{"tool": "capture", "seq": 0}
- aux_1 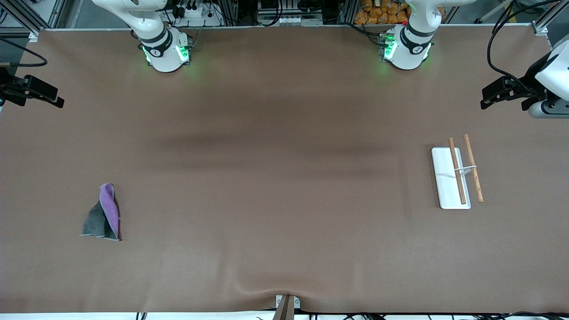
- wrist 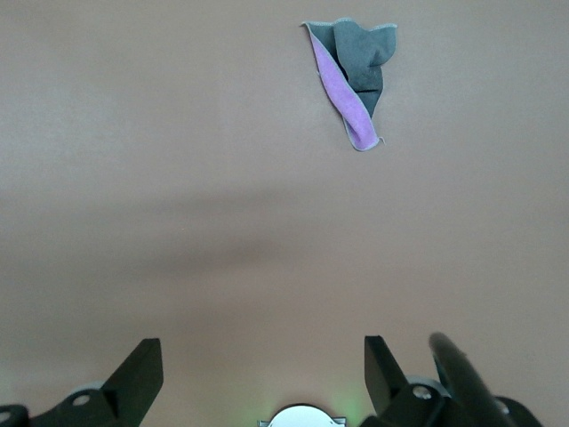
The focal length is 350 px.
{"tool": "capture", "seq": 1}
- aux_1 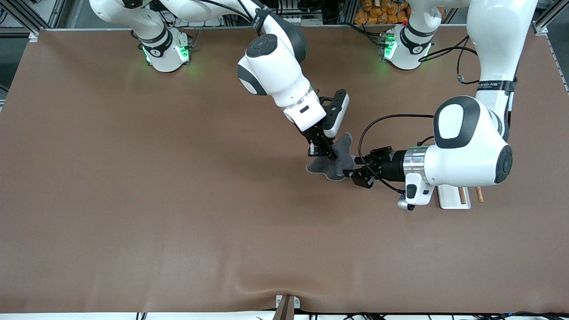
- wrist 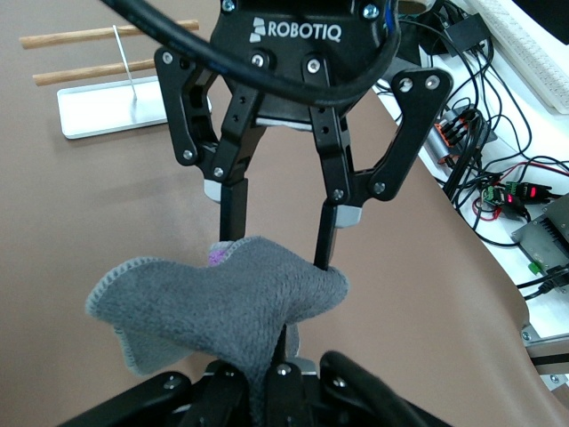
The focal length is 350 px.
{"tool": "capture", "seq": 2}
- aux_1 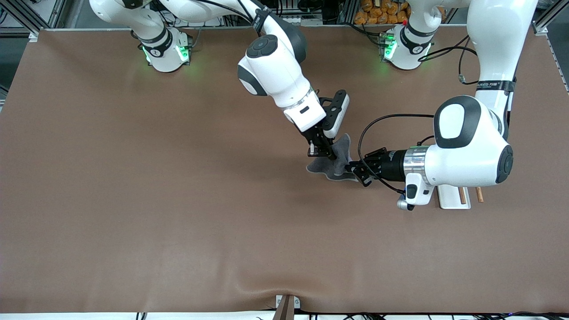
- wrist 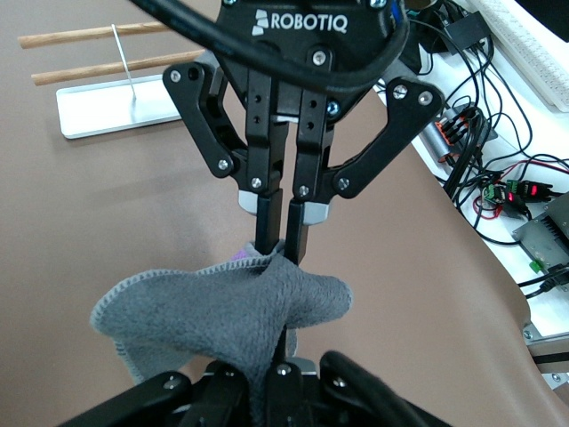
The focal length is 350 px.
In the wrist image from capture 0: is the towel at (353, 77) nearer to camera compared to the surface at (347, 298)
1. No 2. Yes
2

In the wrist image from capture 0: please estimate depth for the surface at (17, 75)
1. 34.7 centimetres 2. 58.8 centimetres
2

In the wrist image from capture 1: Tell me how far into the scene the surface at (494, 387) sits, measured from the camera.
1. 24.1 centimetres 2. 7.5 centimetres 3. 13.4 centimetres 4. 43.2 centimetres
4

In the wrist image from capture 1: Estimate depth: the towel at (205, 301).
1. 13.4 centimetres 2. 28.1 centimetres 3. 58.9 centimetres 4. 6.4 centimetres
1

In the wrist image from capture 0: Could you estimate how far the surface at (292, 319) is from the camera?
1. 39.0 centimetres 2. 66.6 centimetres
2

